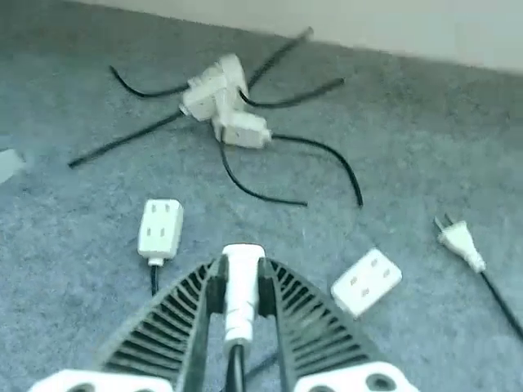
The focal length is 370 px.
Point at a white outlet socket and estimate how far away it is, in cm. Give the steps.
Location: (161, 228)
Opposite edges: (155, 264), (165, 199)
Size in pixels = √((165 − 155)² + (264 − 199)²) = 66 px
Actual size ≈ 5.6 cm
Depth = focal length × actual size / size in pixels = 370 × 5.6 / 66 = 31.4 cm
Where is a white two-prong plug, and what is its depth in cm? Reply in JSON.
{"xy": [242, 295], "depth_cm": 11.6}
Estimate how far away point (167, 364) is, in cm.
8.0
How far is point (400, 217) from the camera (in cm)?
32.6
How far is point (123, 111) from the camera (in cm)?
40.9
